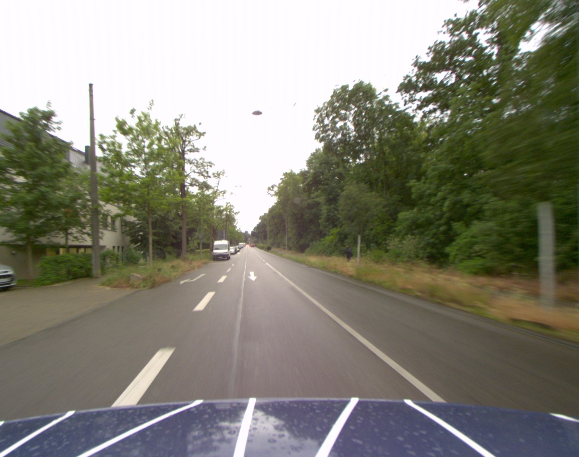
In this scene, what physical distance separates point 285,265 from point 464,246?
1256cm

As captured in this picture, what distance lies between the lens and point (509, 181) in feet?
21.7

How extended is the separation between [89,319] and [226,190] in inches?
1510

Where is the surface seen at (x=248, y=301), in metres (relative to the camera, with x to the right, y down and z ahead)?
(-1.27, 2.20, 8.88)

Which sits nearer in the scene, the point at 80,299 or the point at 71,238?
the point at 80,299

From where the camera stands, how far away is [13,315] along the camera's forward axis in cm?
712

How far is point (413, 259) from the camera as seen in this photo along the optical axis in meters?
21.4

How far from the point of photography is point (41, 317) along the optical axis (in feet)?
23.2

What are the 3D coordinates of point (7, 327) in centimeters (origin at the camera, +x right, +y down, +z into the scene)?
(-647, 227, 606)

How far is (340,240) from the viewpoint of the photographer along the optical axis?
39.8 metres

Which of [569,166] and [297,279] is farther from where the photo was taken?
[297,279]

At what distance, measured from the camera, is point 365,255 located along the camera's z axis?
1202 inches

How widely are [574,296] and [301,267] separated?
16.0 metres

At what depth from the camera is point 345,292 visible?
1118 centimetres

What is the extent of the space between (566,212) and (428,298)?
335 inches

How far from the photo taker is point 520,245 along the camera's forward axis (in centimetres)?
1359

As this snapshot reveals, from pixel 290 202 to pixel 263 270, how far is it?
1590 inches

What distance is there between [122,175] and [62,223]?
12.0 feet

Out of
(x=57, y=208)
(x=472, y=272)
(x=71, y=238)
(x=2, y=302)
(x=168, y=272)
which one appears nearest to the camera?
(x=2, y=302)

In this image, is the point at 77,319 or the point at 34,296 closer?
the point at 77,319

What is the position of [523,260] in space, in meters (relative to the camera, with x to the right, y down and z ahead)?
(9.57, 1.37, 13.82)

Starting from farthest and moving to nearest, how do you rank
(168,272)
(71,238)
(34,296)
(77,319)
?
1. (71,238)
2. (168,272)
3. (34,296)
4. (77,319)

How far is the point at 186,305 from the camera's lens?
8.61m
